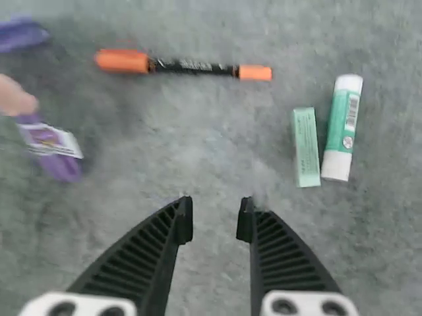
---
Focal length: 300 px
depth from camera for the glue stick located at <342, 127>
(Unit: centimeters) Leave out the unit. 23.0
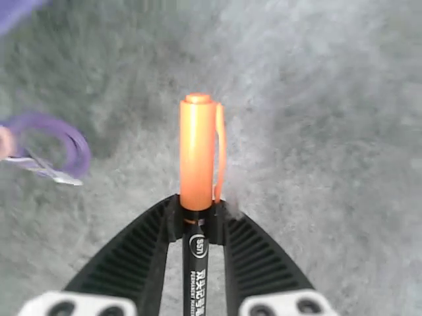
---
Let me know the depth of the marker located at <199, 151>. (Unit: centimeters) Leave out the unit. 11.4
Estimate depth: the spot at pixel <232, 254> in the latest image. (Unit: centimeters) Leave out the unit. 10.2
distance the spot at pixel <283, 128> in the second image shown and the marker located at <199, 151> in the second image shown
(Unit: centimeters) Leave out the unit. 10.4
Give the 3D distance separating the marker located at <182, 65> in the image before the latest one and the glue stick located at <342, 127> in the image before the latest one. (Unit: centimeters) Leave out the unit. 14.1
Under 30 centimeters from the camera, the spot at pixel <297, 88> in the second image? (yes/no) Yes
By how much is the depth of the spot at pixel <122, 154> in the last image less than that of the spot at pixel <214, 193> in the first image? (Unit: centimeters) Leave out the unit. 4.1
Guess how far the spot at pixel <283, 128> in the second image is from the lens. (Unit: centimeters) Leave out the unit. 20.2
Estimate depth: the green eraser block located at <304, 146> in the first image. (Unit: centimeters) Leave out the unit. 23.7
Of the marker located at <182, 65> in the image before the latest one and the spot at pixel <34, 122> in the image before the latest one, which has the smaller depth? spot at pixel <34, 122> in the image before the latest one
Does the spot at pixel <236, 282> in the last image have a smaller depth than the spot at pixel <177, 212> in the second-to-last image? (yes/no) Yes
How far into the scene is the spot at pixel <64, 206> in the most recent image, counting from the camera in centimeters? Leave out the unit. 20.7
